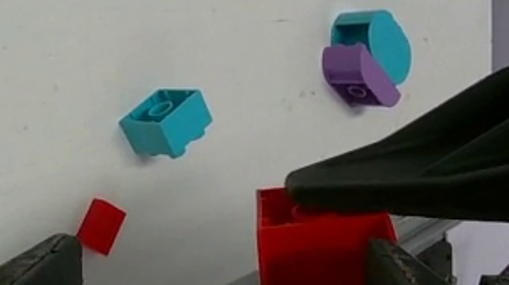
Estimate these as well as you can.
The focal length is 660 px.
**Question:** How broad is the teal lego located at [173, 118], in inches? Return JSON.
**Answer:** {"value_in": 1.8}

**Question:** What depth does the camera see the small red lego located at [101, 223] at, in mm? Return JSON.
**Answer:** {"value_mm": 326}

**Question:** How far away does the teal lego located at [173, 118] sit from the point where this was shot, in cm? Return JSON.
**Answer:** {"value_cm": 32.2}

